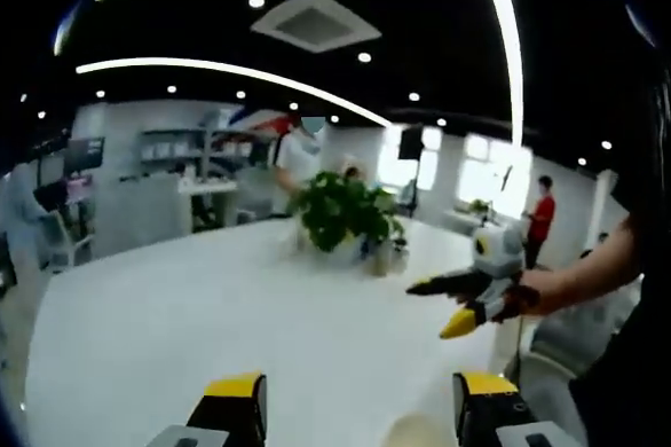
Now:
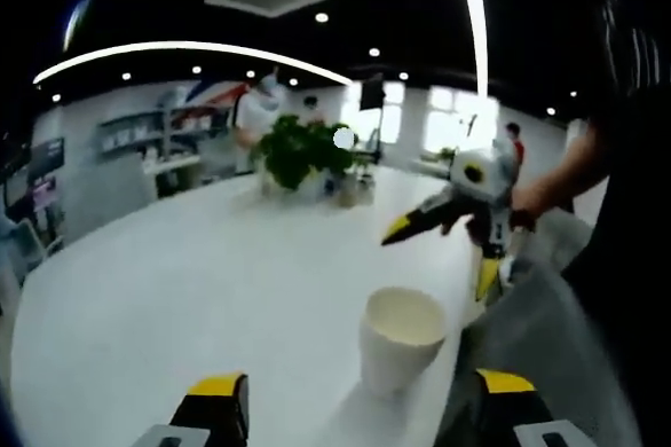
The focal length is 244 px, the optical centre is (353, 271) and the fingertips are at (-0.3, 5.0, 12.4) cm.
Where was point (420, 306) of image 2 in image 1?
[432, 437]
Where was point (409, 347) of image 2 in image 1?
out of view
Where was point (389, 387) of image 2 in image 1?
out of view
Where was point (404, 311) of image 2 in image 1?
[419, 440]
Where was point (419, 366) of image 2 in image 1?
out of view
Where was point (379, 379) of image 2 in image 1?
out of view
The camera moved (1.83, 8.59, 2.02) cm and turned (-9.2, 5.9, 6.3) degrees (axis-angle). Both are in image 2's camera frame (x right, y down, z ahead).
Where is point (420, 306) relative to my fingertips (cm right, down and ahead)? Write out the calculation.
In image 1: (432, 437)
Lens distortion: too large to triangulate
Depth by eye: about 20.2 cm
Right of the camera: about 5.7 cm
Down from the camera: about 3.0 cm
Offset = (right, down, depth) - fingertips = (5.7, 3.0, 20.2) - (-0.3, 5.0, 12.4) = (6.0, -2.0, 7.8) cm
If I closed now, would that point be between the fingertips? no
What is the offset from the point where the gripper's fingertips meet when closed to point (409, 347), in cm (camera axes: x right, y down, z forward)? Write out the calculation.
In image 1: out of view, so can't triangulate
Depth by eye: about 16.5 cm
Right of the camera: about 3.9 cm
Down from the camera: about 5.4 cm
Offset = (right, down, depth) - fingertips = (3.9, 5.4, 16.5) - (-0.3, 5.0, 12.4) = (4.2, 0.4, 4.1) cm
If I closed now, would that point be between the fingertips? no
